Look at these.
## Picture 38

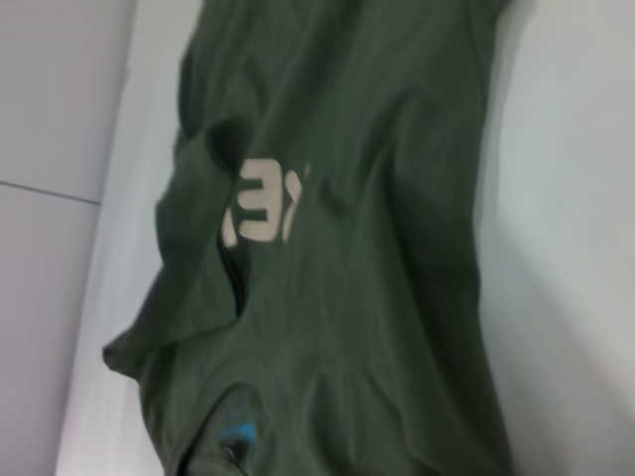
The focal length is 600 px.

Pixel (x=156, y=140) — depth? 69.2 cm
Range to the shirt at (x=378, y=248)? 24.6 cm
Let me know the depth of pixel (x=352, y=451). 25.7 cm
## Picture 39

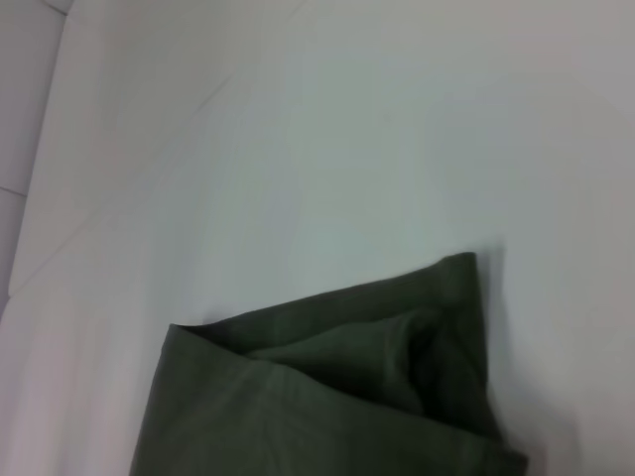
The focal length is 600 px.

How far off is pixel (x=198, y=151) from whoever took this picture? 50.2 cm
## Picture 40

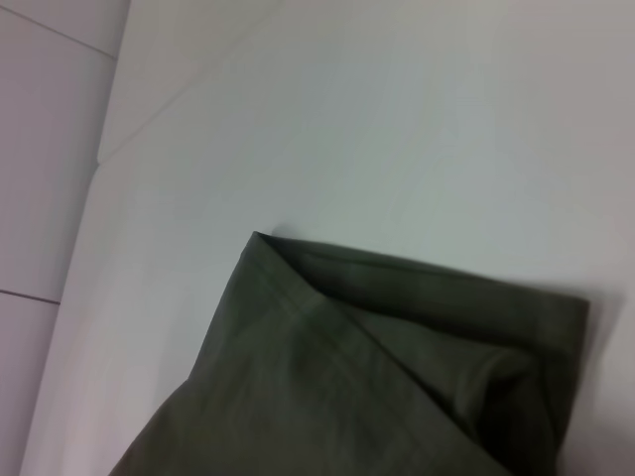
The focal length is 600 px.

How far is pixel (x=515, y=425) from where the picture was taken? 20.9 cm
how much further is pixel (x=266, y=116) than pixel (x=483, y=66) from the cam 17.5 cm
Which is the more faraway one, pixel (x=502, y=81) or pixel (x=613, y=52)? pixel (x=502, y=81)
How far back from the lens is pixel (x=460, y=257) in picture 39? 24.9 cm
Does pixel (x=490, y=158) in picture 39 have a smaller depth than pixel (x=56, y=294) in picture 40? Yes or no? yes
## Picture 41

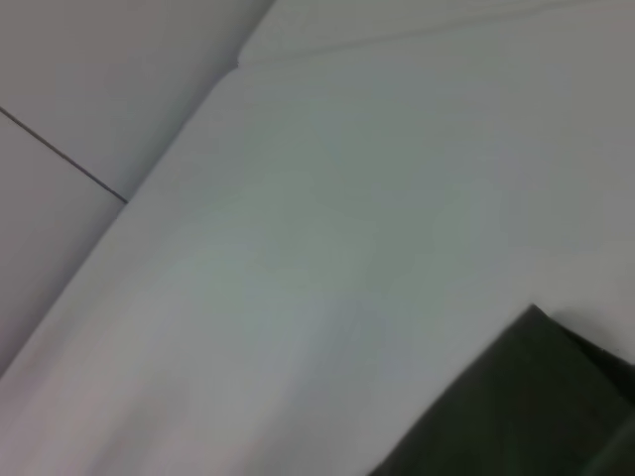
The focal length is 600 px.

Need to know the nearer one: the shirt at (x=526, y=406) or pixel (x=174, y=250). the shirt at (x=526, y=406)
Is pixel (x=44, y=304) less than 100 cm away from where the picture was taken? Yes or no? yes
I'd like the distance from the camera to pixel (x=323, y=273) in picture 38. 30.0 cm
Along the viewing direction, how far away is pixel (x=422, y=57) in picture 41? 46.4 cm
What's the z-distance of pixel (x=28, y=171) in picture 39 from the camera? 105.1 cm
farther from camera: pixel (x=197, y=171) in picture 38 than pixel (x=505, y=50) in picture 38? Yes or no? yes
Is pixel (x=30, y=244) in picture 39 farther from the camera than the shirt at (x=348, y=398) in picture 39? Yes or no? yes
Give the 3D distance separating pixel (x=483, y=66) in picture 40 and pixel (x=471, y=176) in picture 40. 5.6 cm
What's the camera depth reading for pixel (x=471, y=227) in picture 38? 24.4 cm
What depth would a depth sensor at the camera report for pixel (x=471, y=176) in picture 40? 26.8 cm
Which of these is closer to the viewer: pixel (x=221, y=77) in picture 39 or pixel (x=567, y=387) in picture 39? pixel (x=567, y=387) in picture 39
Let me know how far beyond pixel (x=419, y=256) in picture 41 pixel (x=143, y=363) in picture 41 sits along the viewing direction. 13.5 cm
